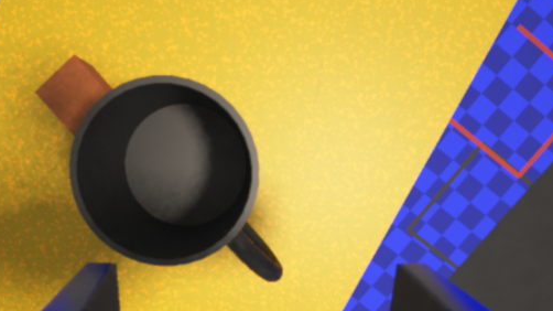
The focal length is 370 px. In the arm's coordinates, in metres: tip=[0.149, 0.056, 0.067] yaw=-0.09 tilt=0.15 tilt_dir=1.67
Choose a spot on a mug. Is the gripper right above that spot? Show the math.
Mug: pixel (170, 175)
Going straight down, the gripper lands at: (247, 246)
Offset right in the picture ≈ -0.044 m
Offset up in the picture ≈ 0.026 m
Picture right, in the arm's axes = (cos(yaw), sin(yaw)) = (cos(-0.09), sin(-0.09)) = (0.996, -0.090)
Picture up, in the arm's axes = (-sin(yaw), cos(yaw)) = (0.090, 0.996)
Move = offset right × picture right + offset up × picture up = -0.044 × (0.996, -0.090) + 0.026 × (0.090, 0.996) = (-0.041, 0.030) m
Target = tip + move = (0.149, 0.056) + (-0.041, 0.030) = (0.108, 0.086) m
Distance to move = √((-0.041)² + 0.030²) = 0.051 m
Lined up (within 0.02 m)? 0.051 ≥ 0.02, so no
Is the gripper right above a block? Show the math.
Block: pixel (73, 92)
Going straight down, the gripper lands at: (247, 246)
Offset right in the picture ≈ -0.091 m
Offset up in the picture ≈ 0.072 m
Picture right, in the arm's axes = (cos(yaw), sin(yaw)) = (cos(-0.09), sin(-0.09)) = (0.996, -0.090)
Picture up, in the arm's axes = (-sin(yaw), cos(yaw)) = (0.090, 0.996)
Move = offset right × picture right + offset up × picture up = -0.091 × (0.996, -0.090) + 0.072 × (0.090, 0.996) = (-0.084, 0.080) m
Target = tip + move = (0.149, 0.056) + (-0.084, 0.080) = (0.065, 0.136) m
Distance to move = √((-0.084)² + 0.080²) = 0.116 m
Lined up (within 0.02 m)? 0.116 ≥ 0.02, so no
